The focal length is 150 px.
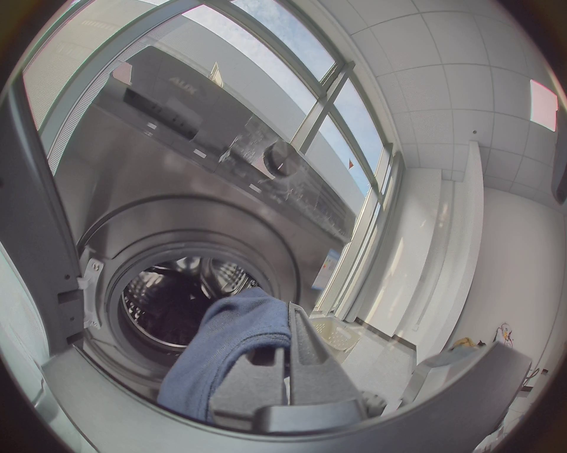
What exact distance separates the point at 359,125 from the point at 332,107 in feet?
1.87

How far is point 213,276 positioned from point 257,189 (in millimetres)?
427

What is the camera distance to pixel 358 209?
6.730ft

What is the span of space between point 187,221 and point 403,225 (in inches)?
107.29

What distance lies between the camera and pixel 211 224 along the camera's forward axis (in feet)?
0.70

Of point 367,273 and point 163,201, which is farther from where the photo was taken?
point 367,273

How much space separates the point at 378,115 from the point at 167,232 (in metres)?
2.64

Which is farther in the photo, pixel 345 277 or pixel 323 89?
pixel 345 277

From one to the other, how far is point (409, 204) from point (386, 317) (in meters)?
1.80

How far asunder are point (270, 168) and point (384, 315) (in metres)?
2.56

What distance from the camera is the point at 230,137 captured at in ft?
0.61

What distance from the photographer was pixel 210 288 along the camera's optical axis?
1.682 feet

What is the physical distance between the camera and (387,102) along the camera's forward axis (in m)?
1.36

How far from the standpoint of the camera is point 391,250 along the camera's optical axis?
2.04 meters

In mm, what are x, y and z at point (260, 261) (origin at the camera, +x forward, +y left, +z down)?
(276, 42, 65)

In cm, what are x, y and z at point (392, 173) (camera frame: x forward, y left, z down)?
(208.9, -178.0, -85.7)

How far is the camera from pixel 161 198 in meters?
0.16

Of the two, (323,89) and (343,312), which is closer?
(323,89)

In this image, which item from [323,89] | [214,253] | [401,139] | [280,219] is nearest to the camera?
[214,253]

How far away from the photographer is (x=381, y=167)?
2052mm

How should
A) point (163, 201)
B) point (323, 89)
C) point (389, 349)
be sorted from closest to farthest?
point (163, 201) → point (323, 89) → point (389, 349)

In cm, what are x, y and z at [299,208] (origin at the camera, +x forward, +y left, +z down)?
(28.0, -3.0, -3.3)

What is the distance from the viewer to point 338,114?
130.3cm
